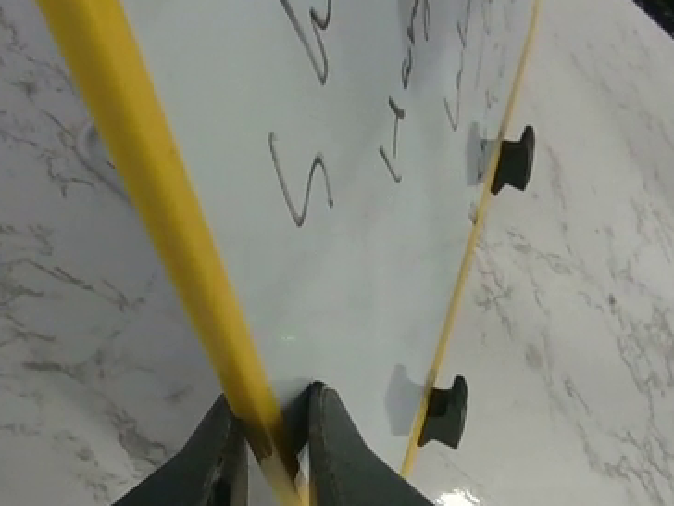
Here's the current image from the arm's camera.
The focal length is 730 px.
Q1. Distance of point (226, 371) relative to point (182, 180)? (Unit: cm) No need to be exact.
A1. 4

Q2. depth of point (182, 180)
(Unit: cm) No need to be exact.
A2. 9

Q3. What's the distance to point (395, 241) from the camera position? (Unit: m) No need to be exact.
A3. 0.20

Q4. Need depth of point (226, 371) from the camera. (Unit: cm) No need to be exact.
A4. 12

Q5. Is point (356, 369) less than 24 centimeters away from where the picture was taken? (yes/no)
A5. Yes.

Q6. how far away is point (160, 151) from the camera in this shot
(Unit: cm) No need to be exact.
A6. 9

